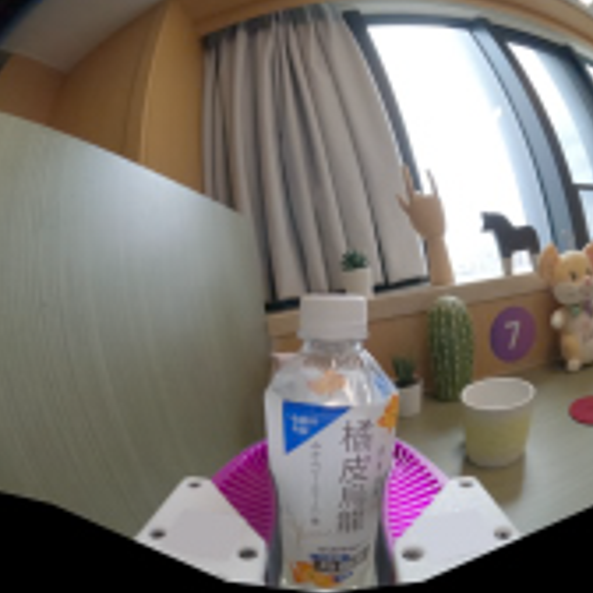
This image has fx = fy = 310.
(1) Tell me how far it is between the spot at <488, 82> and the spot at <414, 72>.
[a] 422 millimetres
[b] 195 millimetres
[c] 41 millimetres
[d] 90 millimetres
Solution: a
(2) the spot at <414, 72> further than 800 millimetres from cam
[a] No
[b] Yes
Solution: b
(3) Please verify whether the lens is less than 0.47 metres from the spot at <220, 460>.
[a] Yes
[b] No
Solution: a
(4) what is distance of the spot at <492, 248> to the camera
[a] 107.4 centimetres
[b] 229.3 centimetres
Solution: a
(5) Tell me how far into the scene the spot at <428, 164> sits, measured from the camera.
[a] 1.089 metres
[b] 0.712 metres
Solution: a
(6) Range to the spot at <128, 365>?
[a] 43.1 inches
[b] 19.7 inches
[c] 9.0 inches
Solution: c
